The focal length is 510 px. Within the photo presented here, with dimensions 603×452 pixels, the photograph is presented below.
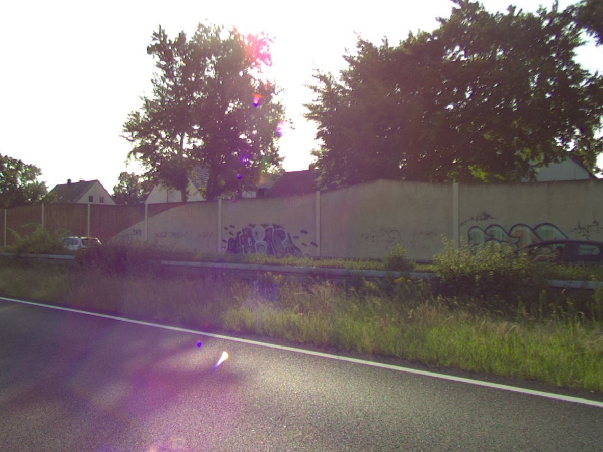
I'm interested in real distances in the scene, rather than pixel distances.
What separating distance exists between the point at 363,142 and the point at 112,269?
48.4ft

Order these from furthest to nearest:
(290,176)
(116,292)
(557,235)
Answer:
(290,176), (557,235), (116,292)

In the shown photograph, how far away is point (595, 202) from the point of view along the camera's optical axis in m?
18.3

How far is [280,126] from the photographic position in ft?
117

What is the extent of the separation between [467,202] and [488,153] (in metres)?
6.23

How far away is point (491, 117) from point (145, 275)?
21.2 m

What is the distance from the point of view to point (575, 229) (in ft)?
61.2

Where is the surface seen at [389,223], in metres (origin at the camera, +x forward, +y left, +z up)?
(21.98, -3.58, 0.09)

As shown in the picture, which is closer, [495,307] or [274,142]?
[495,307]

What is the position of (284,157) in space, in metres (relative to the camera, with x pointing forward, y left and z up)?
(33.51, 1.21, 4.39)

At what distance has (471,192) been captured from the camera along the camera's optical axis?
20.4 meters

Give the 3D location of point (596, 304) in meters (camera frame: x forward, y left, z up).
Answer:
(7.30, -3.78, -0.99)

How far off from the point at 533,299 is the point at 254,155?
27.8 meters

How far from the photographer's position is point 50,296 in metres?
10.4

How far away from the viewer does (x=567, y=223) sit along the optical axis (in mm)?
18793

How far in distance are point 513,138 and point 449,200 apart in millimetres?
5008

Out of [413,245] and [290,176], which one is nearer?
[413,245]

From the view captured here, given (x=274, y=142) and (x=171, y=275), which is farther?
(x=274, y=142)

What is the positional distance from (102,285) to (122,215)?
22.2m

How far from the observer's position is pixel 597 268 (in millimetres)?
7758

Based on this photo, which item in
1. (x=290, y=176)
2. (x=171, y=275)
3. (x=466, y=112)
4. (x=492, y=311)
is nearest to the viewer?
(x=492, y=311)

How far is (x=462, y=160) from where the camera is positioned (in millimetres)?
24914

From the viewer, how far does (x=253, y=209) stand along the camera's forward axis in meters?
25.7
